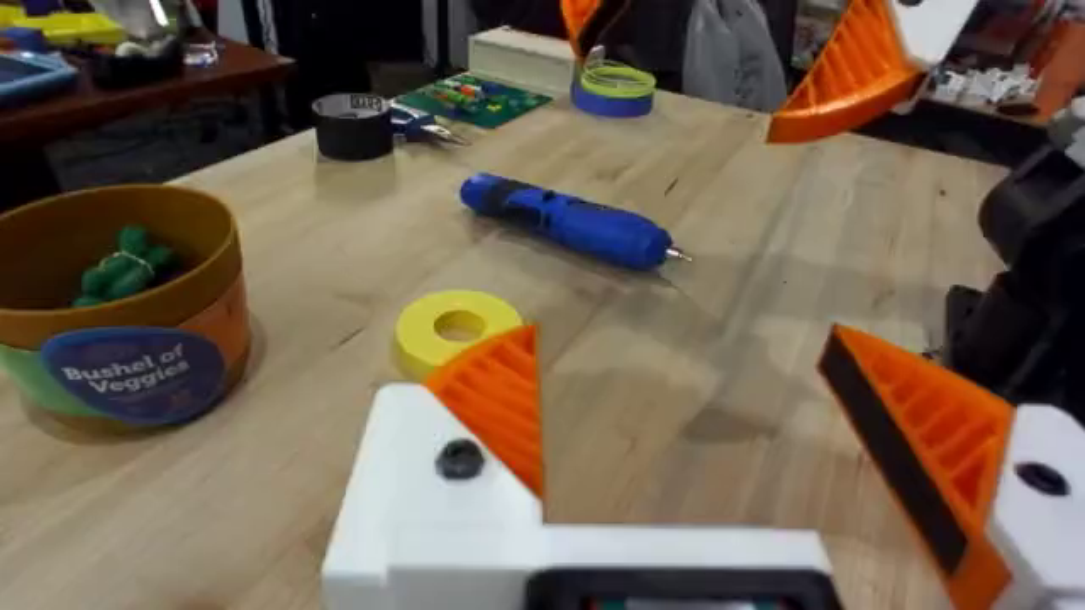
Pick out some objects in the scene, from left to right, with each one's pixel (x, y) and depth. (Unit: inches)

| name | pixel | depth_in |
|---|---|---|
| brown round basket | [46, 244] | 14.7 |
| green toy vegetable | [138, 261] | 14.2 |
| black tape roll | [348, 126] | 26.2 |
| blue pliers | [412, 124] | 29.1 |
| yellow tape roll | [431, 331] | 16.8 |
| green circuit board | [470, 99] | 34.0 |
| white box | [545, 65] | 36.3 |
| blue tape roll | [585, 100] | 34.5 |
| blue electric screwdriver | [621, 238] | 20.3 |
| white plastic bag | [731, 56] | 51.9 |

